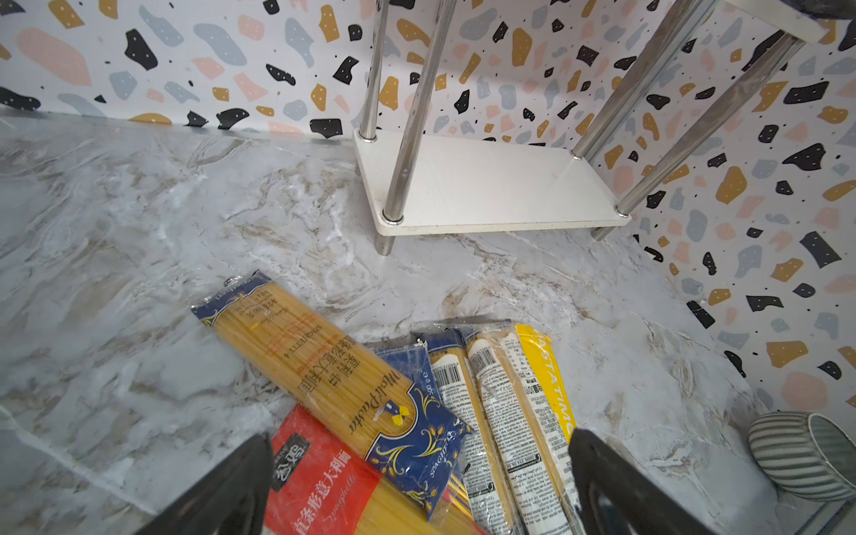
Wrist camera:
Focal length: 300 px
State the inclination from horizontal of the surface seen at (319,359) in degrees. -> 14
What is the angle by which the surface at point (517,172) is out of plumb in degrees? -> 89
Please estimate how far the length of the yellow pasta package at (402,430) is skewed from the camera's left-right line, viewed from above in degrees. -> 33
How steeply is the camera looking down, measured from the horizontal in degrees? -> 49
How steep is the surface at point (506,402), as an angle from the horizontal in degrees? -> 13
